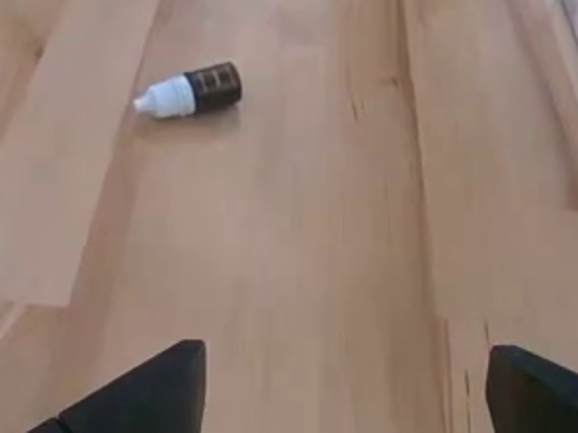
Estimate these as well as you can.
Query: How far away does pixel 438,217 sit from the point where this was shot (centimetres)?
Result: about 27.9 centimetres
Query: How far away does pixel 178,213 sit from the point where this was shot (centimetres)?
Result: about 26.2 centimetres
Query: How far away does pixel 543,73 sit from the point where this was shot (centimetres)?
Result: about 35.5 centimetres
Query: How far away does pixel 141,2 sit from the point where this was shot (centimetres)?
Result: about 34.8 centimetres
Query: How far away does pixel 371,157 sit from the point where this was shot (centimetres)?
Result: about 29.7 centimetres
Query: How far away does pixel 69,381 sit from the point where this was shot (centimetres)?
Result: about 21.2 centimetres
